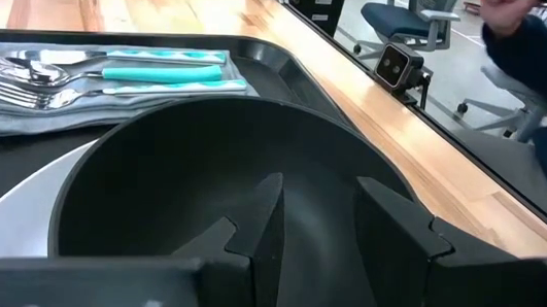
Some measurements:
In image space, the end effector points at the spoon near <29, 70> after moving up.
The lateral offset of the fork near <12, 95> from the gripper fingertips is 20cm to the left.
In the left-right direction, the spoon near <29, 70> is displaced from the claw by 20cm to the left.
The gripper's remaining advance to be level with the spoon near <29, 70> is 15cm.
Measured along the approach axis, the fingertips are short of the fork near <12, 95> by 12cm.
